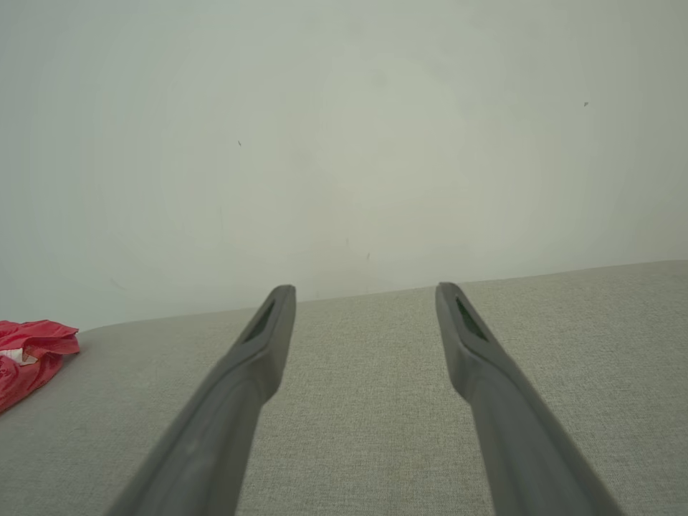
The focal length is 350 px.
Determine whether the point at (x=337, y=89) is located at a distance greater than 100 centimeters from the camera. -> no
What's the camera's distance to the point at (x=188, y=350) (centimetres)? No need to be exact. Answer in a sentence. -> It's roughly 44 centimeters from the lens.
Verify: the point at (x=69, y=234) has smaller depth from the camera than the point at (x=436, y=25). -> no
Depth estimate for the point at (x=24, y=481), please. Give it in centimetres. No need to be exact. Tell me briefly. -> Around 30 centimeters.
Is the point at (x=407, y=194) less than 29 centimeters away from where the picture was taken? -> no
